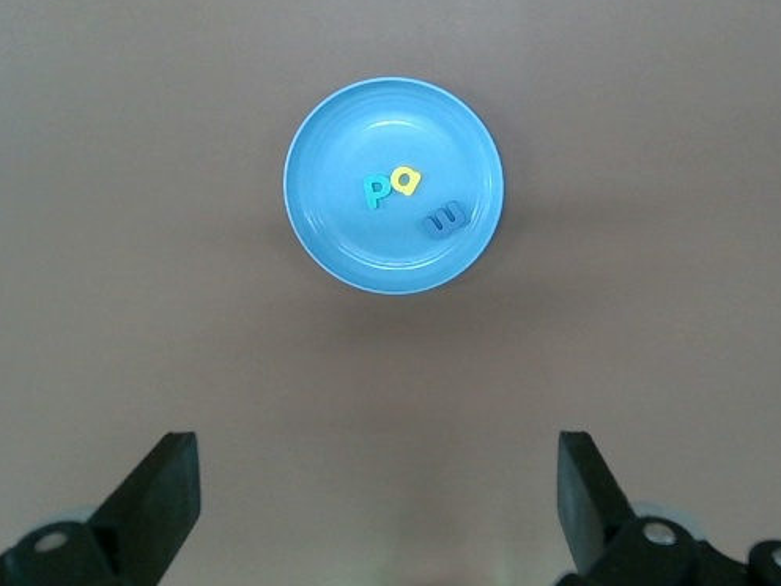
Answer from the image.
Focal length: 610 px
What's the blue plate's width? Around 197 mm across.
Report the depth value at the blue plate. Somewhere near 563 mm.
